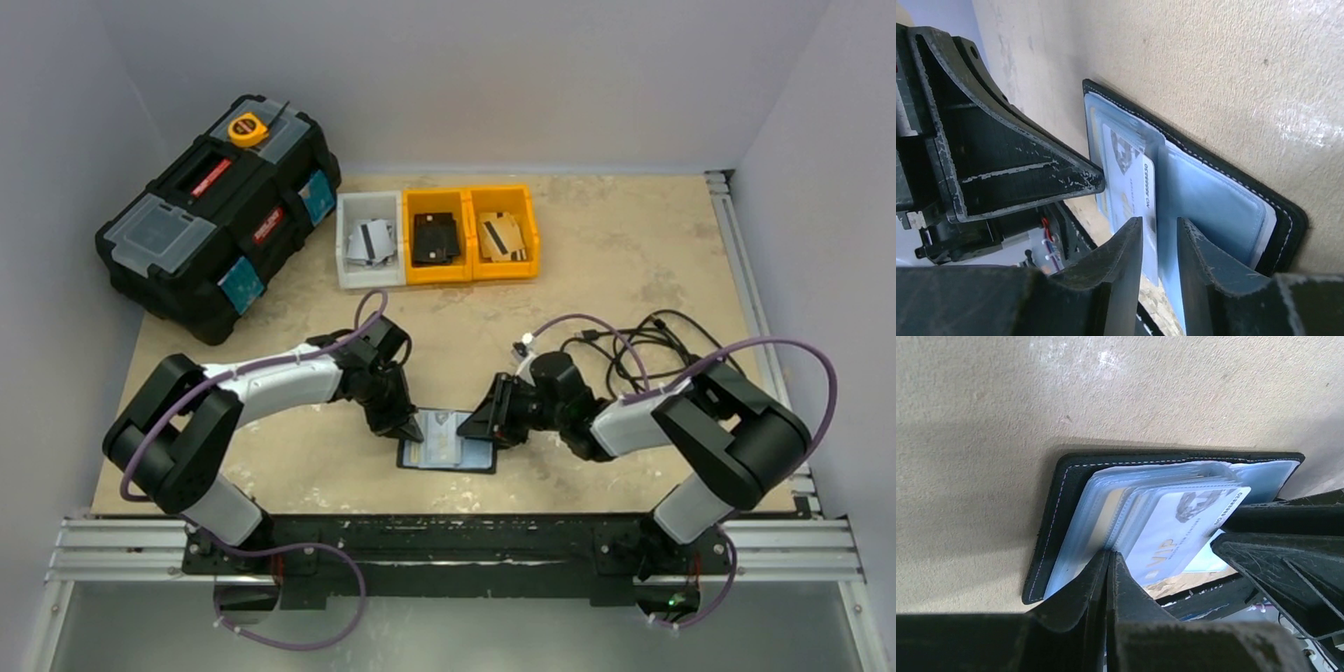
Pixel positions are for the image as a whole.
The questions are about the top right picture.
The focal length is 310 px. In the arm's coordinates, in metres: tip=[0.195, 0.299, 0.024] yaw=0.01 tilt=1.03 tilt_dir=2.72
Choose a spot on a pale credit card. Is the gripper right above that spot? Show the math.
Pale credit card: pixel (1146, 184)
Where the gripper would land: (1184, 215)
Offset right in the picture ≈ -0.013 m
Offset up in the picture ≈ 0.017 m
Picture right, in the arm's axes = (cos(yaw), sin(yaw)) = (cos(0.01), sin(0.01)) = (1.000, 0.010)
Picture up, in the arm's axes = (-sin(yaw), cos(yaw)) = (-0.010, 1.000)
Move = offset right × picture right + offset up × picture up = -0.013 × (1.000, 0.010) + 0.017 × (-0.010, 1.000) = (-0.013, 0.017) m
Target = tip + move = (0.195, 0.299) + (-0.013, 0.017) = (0.182, 0.316) m
Length of the move = √((-0.013)² + 0.017²) = 0.021 m
Lined up (within 0.02 m)? 0.021 ≥ 0.02, so no
